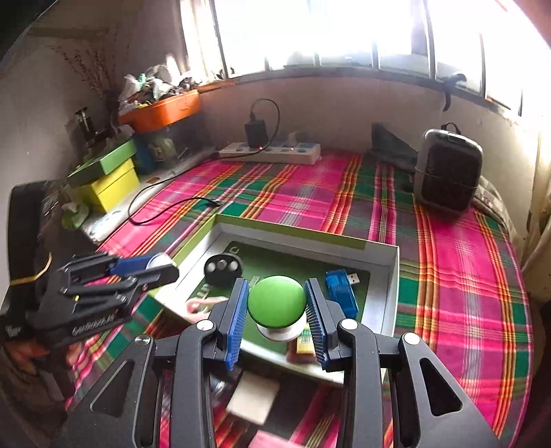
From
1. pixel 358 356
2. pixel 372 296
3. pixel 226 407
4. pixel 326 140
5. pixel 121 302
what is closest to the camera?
pixel 358 356

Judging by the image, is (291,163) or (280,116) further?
(280,116)

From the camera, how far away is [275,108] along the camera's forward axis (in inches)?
19.64

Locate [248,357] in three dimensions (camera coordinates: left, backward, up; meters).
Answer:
(0.023, -0.162, -0.111)

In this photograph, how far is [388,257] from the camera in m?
0.212

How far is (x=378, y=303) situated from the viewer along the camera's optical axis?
0.631 ft

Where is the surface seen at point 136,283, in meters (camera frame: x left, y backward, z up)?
(0.106, -0.134, -0.040)

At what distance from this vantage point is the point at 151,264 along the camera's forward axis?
17.9 cm

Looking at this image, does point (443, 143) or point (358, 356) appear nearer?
point (358, 356)

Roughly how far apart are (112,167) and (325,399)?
0.611 meters

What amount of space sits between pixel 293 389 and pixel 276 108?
583 millimetres

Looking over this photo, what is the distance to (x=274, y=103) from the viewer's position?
48.8 centimetres

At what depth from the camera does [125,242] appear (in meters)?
0.333

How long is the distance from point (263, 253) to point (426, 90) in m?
0.484

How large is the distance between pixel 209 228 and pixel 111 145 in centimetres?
67.9

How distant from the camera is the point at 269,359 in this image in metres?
0.139

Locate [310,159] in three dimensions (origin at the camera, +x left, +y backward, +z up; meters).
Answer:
(-0.078, -0.440, 0.157)

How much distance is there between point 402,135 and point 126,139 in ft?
2.502

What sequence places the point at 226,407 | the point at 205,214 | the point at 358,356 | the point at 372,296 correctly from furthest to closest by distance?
the point at 205,214
the point at 372,296
the point at 226,407
the point at 358,356

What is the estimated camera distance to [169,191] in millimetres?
449

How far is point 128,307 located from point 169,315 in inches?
4.68

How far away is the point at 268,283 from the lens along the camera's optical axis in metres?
0.118

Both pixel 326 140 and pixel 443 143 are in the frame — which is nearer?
pixel 443 143
